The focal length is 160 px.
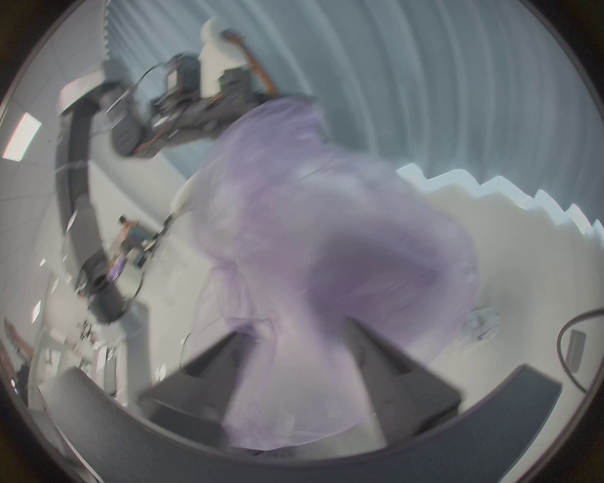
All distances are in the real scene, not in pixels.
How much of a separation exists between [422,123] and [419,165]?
0.648 feet

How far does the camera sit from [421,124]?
15.12 inches

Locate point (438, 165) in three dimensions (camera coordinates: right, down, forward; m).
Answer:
(0.526, -0.294, 0.475)

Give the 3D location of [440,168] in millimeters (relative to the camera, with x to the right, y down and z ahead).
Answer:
(543, -289, 483)

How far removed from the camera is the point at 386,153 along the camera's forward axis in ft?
1.879

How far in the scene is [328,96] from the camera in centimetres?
48.4

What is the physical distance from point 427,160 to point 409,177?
5.54 inches

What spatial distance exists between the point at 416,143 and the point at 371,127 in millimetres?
184

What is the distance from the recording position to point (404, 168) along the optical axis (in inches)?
24.54

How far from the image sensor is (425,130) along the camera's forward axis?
0.385m

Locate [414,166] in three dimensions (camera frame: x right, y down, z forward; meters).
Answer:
(0.484, -0.325, 0.576)

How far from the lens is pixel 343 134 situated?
608 millimetres

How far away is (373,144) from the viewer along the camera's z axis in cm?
55.0

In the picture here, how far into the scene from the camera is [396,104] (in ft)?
1.322

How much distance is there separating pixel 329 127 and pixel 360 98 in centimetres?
19.3

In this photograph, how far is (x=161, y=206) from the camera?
2357 mm

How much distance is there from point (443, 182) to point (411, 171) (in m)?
0.146
